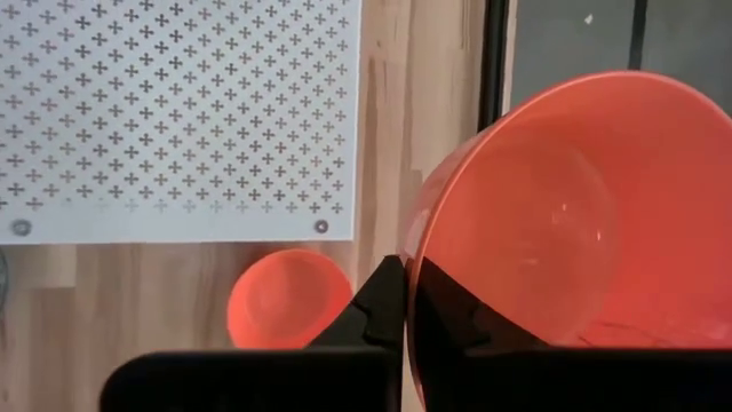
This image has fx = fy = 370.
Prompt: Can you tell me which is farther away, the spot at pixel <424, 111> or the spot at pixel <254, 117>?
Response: spot at pixel <424, 111>

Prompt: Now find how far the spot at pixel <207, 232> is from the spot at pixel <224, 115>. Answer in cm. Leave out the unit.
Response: 7.7

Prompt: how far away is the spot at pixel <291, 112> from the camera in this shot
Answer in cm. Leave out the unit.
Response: 25.1

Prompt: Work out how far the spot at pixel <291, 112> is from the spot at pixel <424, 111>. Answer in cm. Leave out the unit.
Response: 21.4

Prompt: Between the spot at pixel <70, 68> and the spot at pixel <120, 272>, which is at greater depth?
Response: spot at pixel <120, 272>

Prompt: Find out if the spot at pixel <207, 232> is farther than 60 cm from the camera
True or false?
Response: false

